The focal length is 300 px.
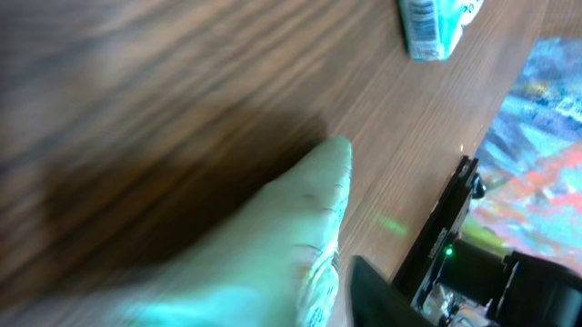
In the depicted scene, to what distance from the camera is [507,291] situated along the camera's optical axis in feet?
0.97

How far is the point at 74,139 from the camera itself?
0.230ft

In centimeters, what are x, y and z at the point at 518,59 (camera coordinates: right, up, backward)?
(39.7, 18.4, -51.1)

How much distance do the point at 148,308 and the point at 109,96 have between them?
0.239 feet

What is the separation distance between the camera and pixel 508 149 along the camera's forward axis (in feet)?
2.89

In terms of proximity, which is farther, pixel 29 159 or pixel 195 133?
pixel 195 133

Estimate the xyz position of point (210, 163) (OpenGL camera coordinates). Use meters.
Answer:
(-0.028, 0.000, -0.102)

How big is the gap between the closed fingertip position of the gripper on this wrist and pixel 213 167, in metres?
0.04

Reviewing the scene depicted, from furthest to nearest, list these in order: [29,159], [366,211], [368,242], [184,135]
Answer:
1. [368,242]
2. [366,211]
3. [184,135]
4. [29,159]

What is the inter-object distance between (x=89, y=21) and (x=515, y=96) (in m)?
0.95

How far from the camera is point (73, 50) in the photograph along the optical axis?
65 millimetres

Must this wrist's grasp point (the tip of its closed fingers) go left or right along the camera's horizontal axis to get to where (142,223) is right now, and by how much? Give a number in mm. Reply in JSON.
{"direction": "left", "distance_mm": 45}

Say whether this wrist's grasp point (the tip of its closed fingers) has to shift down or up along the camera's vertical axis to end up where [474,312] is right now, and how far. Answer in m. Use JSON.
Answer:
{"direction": "down", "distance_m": 0.124}

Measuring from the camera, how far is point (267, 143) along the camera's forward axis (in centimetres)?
11.9

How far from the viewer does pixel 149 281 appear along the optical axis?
0.10 meters

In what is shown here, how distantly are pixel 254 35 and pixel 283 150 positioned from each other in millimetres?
48

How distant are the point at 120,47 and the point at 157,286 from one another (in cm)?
7.8

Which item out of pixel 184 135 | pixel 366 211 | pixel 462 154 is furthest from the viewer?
pixel 462 154

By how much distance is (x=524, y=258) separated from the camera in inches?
12.10

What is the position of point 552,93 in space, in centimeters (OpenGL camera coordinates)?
(63.1, 17.2, -70.7)

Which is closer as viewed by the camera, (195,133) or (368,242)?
(195,133)

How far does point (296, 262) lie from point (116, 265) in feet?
0.18

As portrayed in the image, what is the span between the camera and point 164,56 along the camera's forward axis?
0.260 ft

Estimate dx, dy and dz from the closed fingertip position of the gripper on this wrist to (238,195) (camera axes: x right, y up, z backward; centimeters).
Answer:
(-2.0, 2.1, -2.1)

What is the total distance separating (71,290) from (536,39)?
82.2 centimetres

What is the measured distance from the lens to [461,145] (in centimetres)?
39.5
